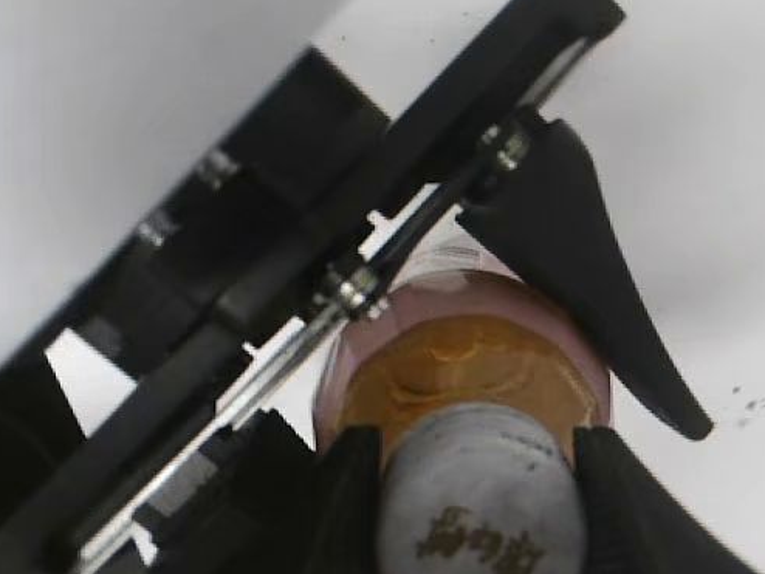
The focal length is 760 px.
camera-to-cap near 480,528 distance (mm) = 95
